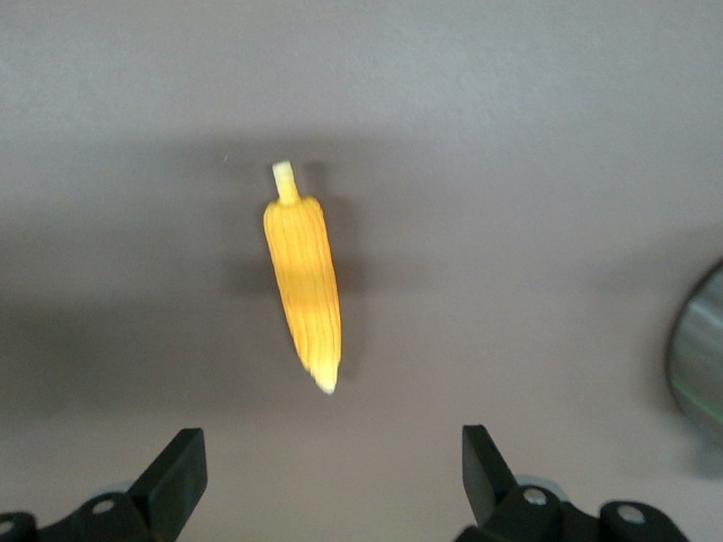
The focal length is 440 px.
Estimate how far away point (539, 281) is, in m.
0.374
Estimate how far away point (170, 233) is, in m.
0.377
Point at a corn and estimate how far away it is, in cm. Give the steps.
Location: (295, 226)
Endpoints: (278, 283), (334, 272)
Apparent size = √((334 - 278)² + (283 - 272)²) = 57 px
Physical size ≈ 4.6 cm
Distance = focal length · physical size / apparent size = 440 · 4.6 / 57 = 35.5 cm
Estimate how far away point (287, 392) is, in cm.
42.3
